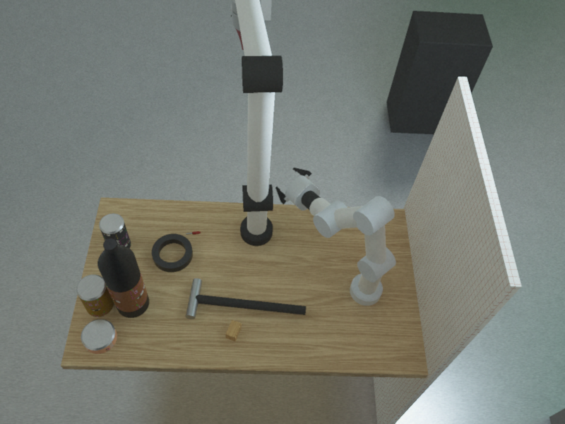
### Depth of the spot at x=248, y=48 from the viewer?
Estimated at 115 centimetres.

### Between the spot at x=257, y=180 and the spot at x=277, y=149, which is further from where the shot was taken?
The spot at x=277, y=149, I'd say.

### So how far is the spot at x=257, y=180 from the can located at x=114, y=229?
The distance is about 42 centimetres.

